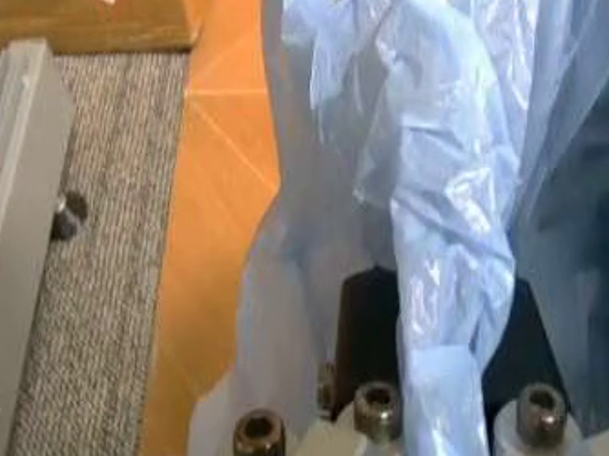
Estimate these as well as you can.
1. How far does pixel x=436, y=334 lie from the point of view of this shot? Measure in cm.
10 cm.
2. depth check: pixel x=372, y=103 beyond pixel x=150, y=179? Return a boolean.
False
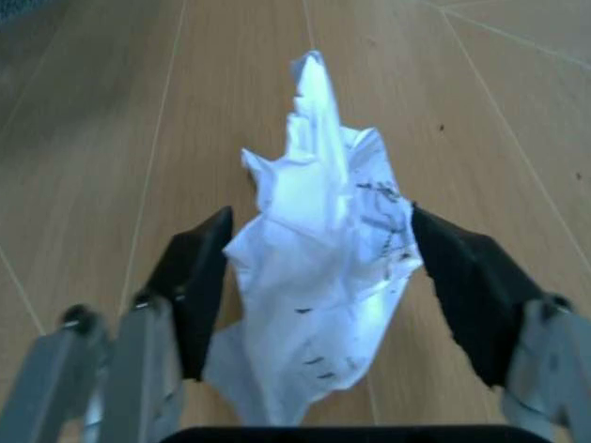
3. How far does pixel x=165, y=373 lie from the point of view of this shot? Measure in cm.
8 cm.
4. depth check: pixel x=533, y=373 beyond pixel x=127, y=203? Return a boolean.
False
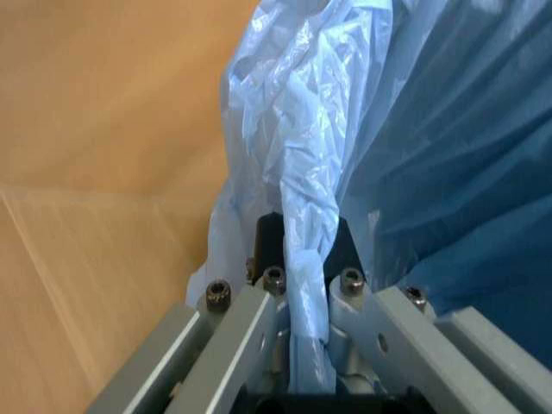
5. How far does pixel x=34, y=335 lie from the point of view of this shot? Measure in cm.
34 cm.
6. depth check: pixel x=63, y=113 beyond pixel x=505, y=64? Return a boolean.
True
